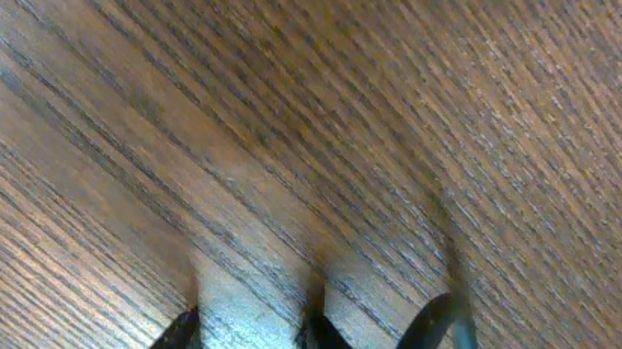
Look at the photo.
How far is the spot at pixel [23, 177] from the spot at pixel [375, 129] (millimetres)? No need to be exact. Answer: about 62 millimeters
What's the distance to the spot at pixel [431, 277] from the camera position (millimetres)? No need to be exact. Answer: about 98 millimeters
So how far away from us is the spot at pixel [163, 144] in this picture (millimetres)? No need to be exact. Answer: about 82 millimeters
How far does the spot at pixel [375, 129] lie from the point of view of this shot (millimetres)? No need to be exact. Answer: about 86 millimeters
Estimate the real-world distance between the spot at pixel [354, 262] and the spot at pixel [145, 55]. Report lengths in millimetres. No need to be exact. Answer: about 53 millimeters
i need the depth for the spot at pixel [354, 262]
Report lengths in millimetres. No need to be exact. Answer: about 95 millimeters
Tell me the distance from the viewpoint to the spot at pixel [145, 55]. Report lengths in millimetres. No need to be exact. Answer: about 77 millimeters
Estimate depth: the spot at pixel [23, 177]. Report lengths in millimetres. No need to be exact. Answer: about 81 millimeters
